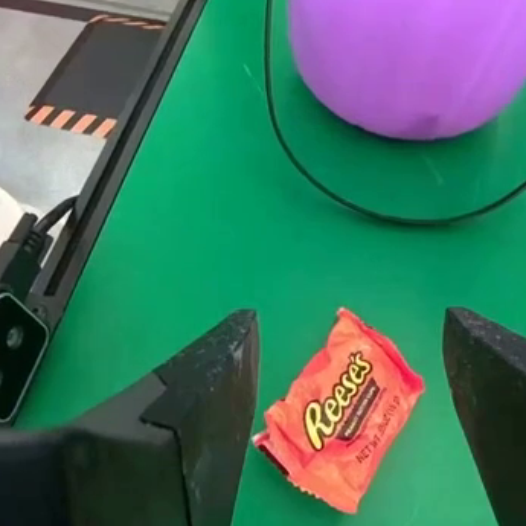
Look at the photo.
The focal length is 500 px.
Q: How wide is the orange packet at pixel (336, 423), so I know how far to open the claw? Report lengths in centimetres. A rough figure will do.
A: roughly 5 cm
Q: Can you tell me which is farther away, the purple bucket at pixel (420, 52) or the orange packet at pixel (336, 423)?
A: the purple bucket
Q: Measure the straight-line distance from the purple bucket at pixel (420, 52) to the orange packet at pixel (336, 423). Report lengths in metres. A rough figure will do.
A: roughly 0.17 m
